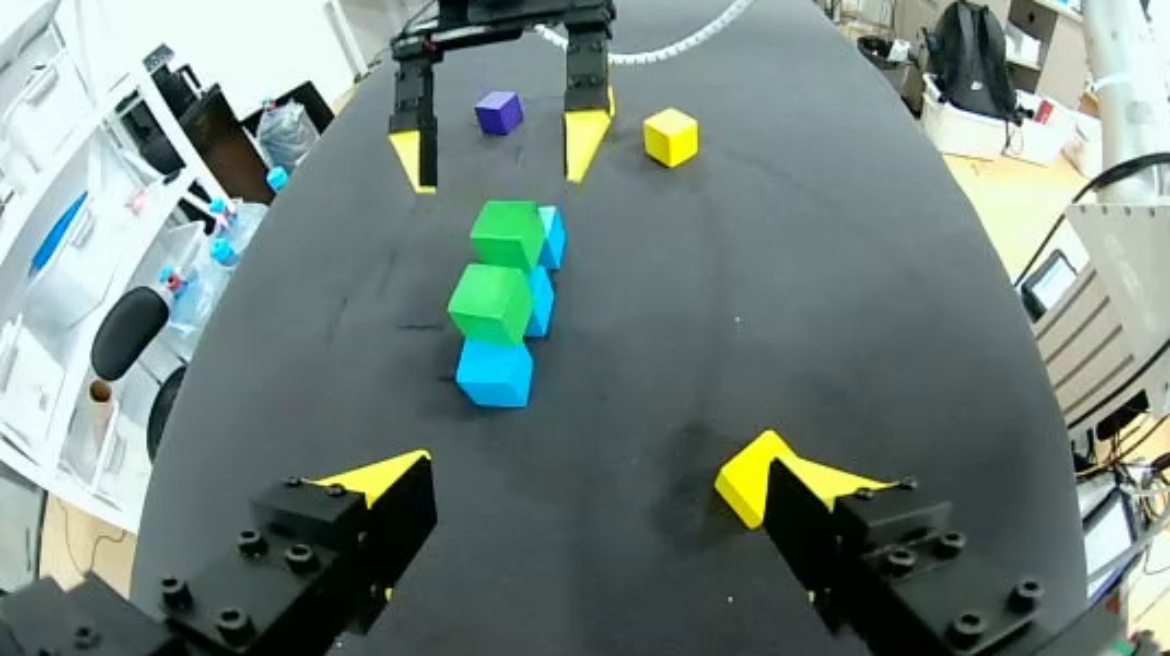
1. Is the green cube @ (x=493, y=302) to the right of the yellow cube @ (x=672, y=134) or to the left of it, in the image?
Left
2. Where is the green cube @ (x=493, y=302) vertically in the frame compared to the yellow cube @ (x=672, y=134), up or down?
Down
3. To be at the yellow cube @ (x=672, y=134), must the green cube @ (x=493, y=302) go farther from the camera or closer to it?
Farther
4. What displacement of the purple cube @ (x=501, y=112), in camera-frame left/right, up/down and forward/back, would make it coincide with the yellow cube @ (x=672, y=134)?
Right: 14.1 centimeters, down: 4.6 centimeters, back: 6.6 centimeters
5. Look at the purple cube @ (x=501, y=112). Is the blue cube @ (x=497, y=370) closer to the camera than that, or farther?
Closer
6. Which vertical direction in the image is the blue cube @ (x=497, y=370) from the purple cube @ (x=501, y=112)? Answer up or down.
Down
